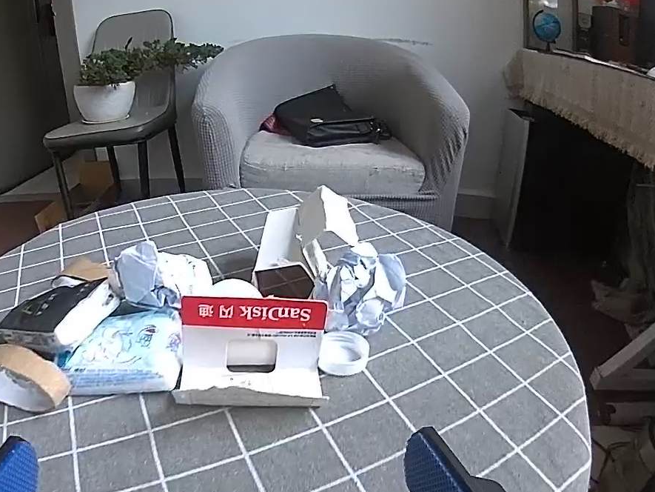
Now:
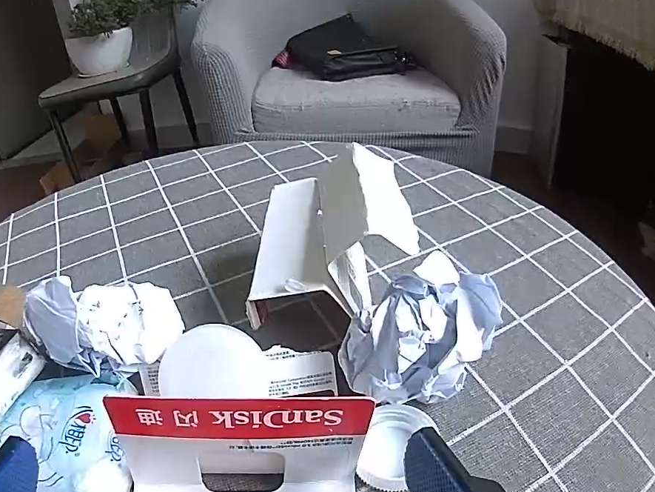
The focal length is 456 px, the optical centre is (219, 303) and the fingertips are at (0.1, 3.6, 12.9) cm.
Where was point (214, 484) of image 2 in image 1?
[234, 370]
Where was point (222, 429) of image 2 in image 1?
[245, 320]
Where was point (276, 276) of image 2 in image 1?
[271, 259]
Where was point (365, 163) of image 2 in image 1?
[328, 196]
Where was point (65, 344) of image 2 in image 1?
[143, 284]
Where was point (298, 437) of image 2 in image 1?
[286, 328]
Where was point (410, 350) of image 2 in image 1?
[347, 288]
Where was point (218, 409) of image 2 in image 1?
[244, 305]
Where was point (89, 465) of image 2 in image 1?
[157, 351]
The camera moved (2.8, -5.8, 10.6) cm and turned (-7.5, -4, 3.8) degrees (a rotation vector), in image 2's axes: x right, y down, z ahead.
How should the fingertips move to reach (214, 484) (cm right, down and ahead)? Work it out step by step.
Match in image 1: (234, 370)
Lens distortion: small
Without the rotation = (234, 370) rotated by (7.5, 4, -3.8) degrees = (268, 308)
Shift in y = 308 - 484 = -176 px
Pixels from centre = 308 - 303 = 5 px
Depth = (focal length × move down - pixels from centre × move ahead) / shift = (456 × (-5.8) - 5 × 10.6) / (-176) = (-2644.8 - 53) / (-176) = -2697.8 / (-176) = 15.3 cm
Right of the camera ≈ -0.2 cm
Down from the camera ≈ 6.4 cm
From the fingertips = (right, down, depth) - fingertips = (-0.2, 6.4, 15.3) - (0.1, 3.6, 12.9) = (-0.3, 2.8, 2.4) cm
Between the fingers? no
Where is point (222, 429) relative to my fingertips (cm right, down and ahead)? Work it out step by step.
Match in image 1: (245, 320)
Lens distortion: small
Without the rotation = (245, 320) rotated by (7.5, 4, -3.8) degrees = (276, 257)
Shift in y = 257 - 429 = -172 px
Pixels from centre = 257 - 303 = -46 px
Depth = (focal length × move down - pixels from centre × move ahead) / shift = (456 × (-5.8) - (-46) × 10.6) / (-172) = (-2644.8 - (-487.6)) / (-172) = -2157.2 / (-172) = 12.5 cm
Right of the camera = (x - centre x) × depth / focal length = (222 - 219) × 12.5 / 456 = 0.1 cm
Down from the camera = (y - centre y) × depth / focal length = (429 - 303) × 12.5 / 456 = 3.5 cm
From the fingertips = (right, down, depth) - fingertips = (0.1, 3.5, 12.5) - (0.1, 3.6, 12.9) = (0.0, -0.1, -0.4) cm
Between the fingers? yes
